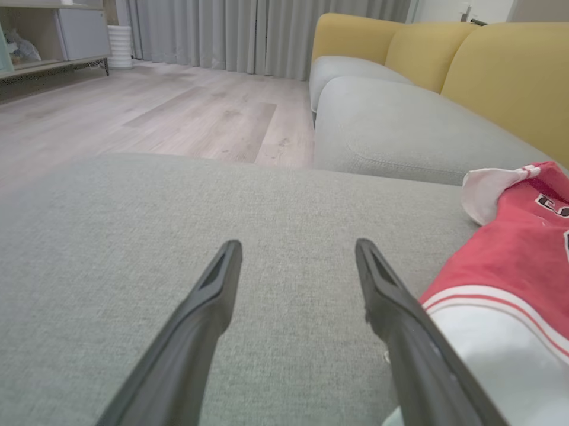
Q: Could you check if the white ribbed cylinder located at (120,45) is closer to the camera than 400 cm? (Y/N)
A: Y.
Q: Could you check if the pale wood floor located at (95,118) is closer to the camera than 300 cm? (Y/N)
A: Y.
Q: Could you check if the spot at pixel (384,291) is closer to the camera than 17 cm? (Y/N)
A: Y.
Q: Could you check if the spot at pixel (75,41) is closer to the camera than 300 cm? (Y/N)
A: Y.
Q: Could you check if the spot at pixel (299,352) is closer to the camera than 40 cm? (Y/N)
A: Y.
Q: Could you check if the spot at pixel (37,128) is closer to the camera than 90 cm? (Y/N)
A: N.
